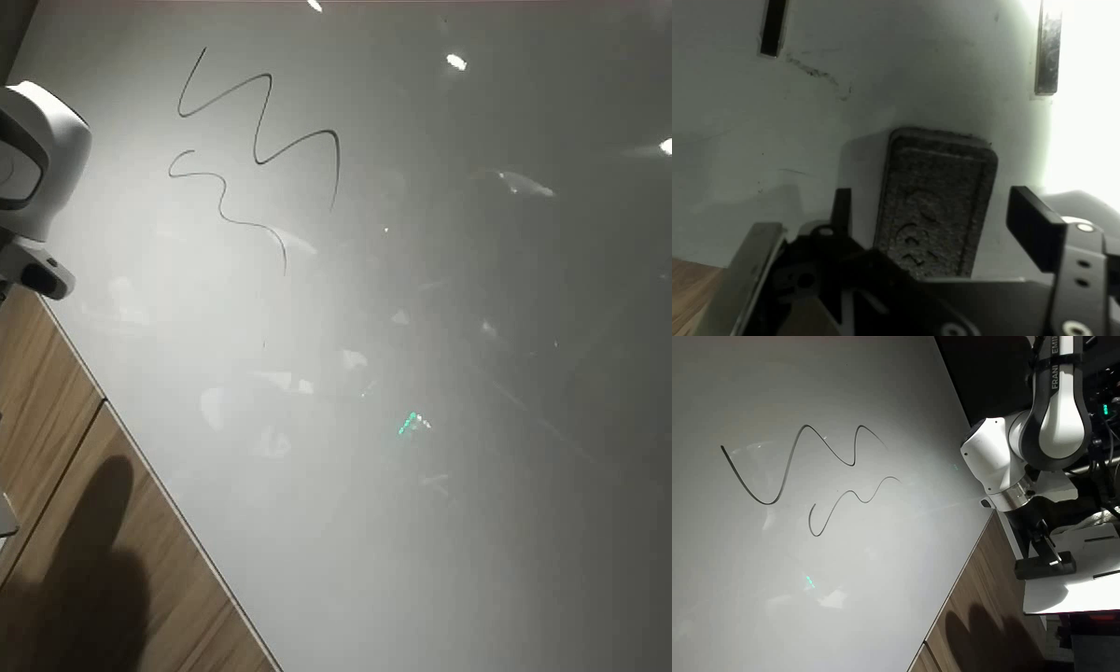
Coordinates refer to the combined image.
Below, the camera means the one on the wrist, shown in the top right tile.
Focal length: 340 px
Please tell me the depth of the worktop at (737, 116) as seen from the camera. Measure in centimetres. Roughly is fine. about 19 centimeters
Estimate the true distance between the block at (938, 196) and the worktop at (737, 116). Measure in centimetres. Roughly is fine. about 12 centimeters
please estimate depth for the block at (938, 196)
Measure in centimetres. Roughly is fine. about 17 centimeters
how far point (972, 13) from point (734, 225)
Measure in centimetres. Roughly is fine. about 18 centimeters
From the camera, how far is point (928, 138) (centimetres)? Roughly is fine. about 17 centimeters
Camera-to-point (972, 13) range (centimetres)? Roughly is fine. about 17 centimeters
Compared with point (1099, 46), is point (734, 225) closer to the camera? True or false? false
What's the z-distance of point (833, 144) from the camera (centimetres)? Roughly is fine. about 19 centimeters
